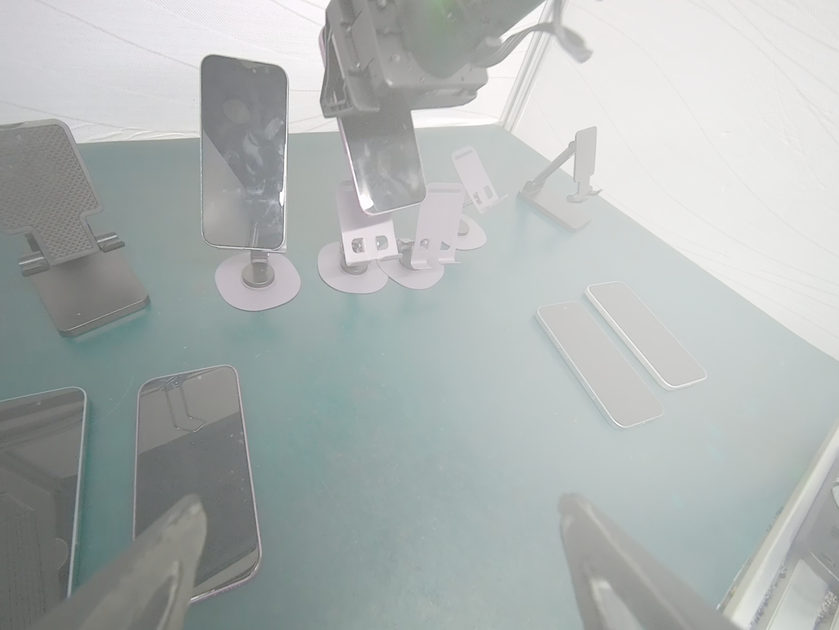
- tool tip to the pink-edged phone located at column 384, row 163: 29 centimeters.
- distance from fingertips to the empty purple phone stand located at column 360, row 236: 30 centimeters.
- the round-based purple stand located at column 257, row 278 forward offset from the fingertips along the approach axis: 29 centimeters.
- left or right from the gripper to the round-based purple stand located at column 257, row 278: Left.
